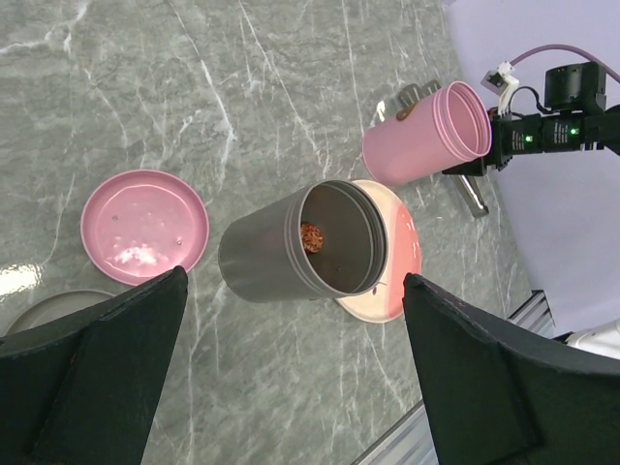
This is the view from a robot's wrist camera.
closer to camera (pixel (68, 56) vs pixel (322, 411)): Pixel (68, 56).
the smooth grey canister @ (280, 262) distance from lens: 0.327 m.
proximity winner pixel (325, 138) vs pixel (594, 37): Pixel (325, 138).
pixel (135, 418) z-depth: 0.108 m.
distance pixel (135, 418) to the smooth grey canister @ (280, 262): 0.223 m.
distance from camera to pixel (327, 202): 0.385 m.
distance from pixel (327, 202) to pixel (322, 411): 0.264 m.
